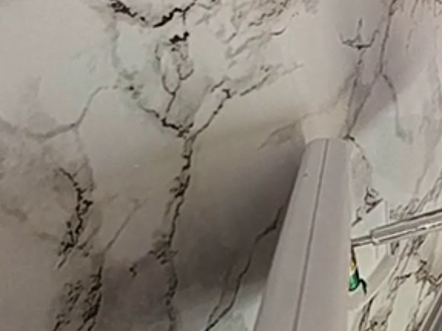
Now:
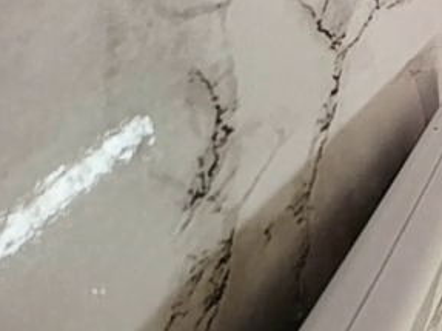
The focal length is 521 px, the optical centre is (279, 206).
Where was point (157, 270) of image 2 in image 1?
[43, 292]
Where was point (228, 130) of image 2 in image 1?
[88, 203]
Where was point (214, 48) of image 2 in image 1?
[72, 152]
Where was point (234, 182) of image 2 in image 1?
[98, 236]
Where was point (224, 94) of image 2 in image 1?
[82, 181]
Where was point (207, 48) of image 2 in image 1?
[66, 153]
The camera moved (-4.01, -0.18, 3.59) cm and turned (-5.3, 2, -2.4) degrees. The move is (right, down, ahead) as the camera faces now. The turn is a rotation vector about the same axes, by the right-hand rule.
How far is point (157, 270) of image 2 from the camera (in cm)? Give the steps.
In image 1: (43, 292)
Lens distortion: too large to triangulate
Estimated depth ~ 7.0 cm
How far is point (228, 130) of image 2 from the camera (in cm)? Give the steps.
In image 1: (88, 203)
Lens distortion: too large to triangulate
Estimated depth ~ 7.6 cm
